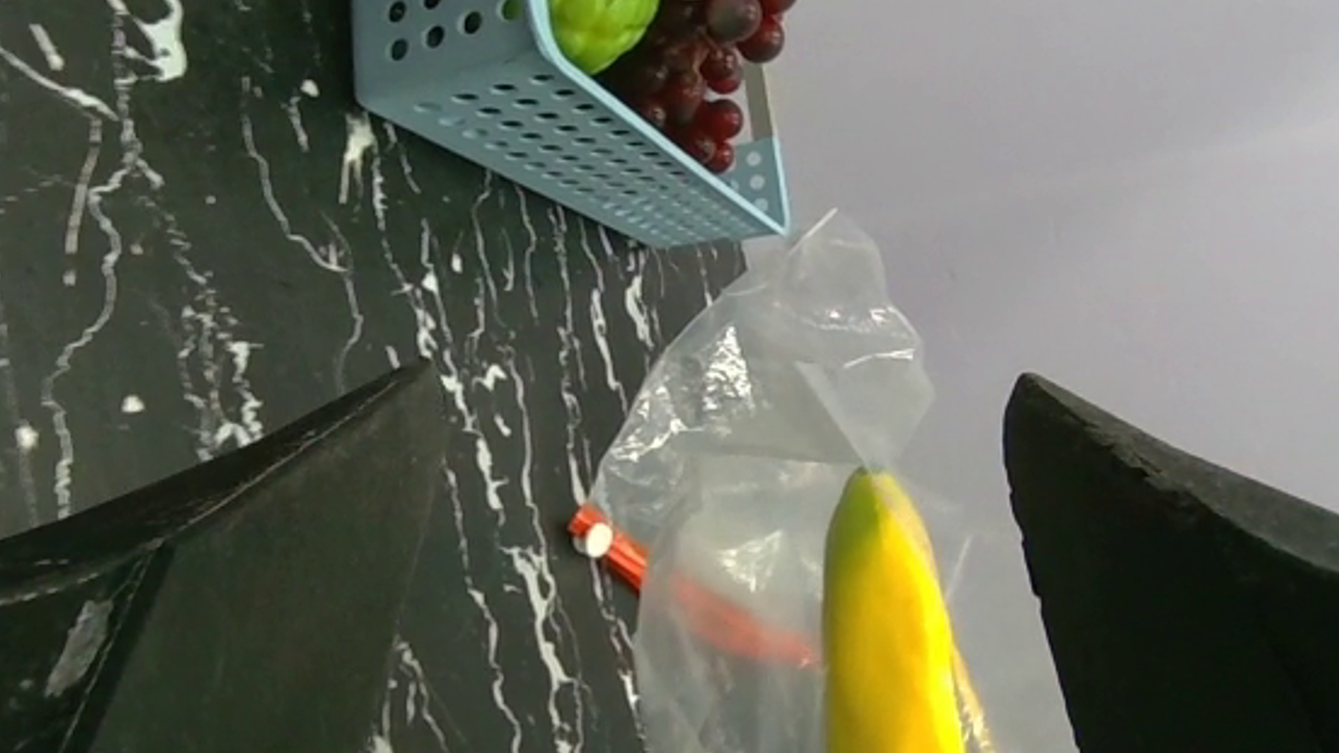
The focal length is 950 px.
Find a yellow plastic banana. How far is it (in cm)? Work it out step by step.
Location: (894, 717)
Opposite edges: (825, 661), (953, 655)
Apparent size = √((953 - 825)² + (661 - 655)²) = 128 px
Actual size ≈ 3.3 cm
Depth = focal length × actual size / apparent size = 950 × 3.3 / 128 = 24.5 cm
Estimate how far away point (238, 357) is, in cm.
26.3
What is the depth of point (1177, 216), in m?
0.729
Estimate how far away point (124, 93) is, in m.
0.244
